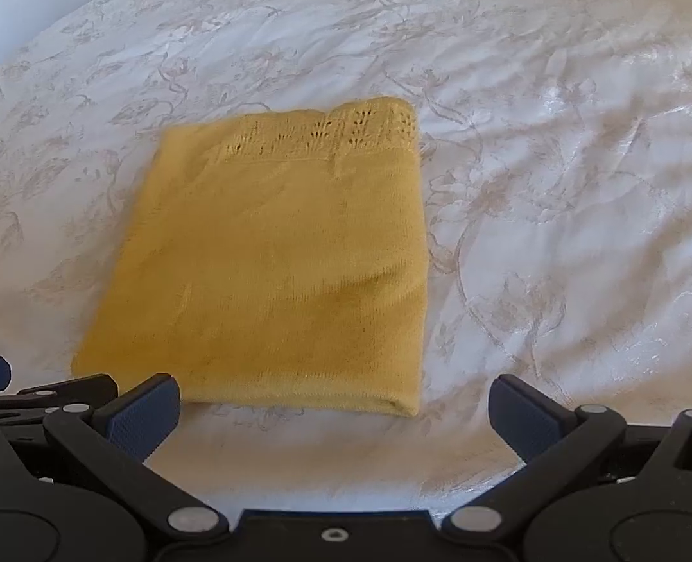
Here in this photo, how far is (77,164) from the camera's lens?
1.370 ft

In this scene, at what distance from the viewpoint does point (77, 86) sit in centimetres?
56.2

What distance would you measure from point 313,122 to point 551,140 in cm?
18.7

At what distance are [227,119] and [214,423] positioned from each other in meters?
0.281

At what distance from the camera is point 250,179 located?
0.338m

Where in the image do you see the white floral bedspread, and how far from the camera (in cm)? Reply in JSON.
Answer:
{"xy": [588, 104], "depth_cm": 34.0}

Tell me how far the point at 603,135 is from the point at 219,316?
0.991 ft

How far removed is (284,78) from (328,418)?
0.357 metres

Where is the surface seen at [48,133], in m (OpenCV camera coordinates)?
(-0.366, -0.181, 0.487)

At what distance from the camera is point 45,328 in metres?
0.293

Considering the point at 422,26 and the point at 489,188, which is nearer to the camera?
the point at 489,188

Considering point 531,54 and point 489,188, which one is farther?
point 531,54

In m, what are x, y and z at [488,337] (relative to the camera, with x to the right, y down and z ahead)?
(0.073, 0.029, 0.236)

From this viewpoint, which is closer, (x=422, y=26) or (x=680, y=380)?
(x=680, y=380)

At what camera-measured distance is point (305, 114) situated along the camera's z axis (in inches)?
14.99

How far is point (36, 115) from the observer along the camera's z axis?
0.539 metres

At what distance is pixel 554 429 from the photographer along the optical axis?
0.298 ft

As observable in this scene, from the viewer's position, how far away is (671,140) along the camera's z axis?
0.294 meters
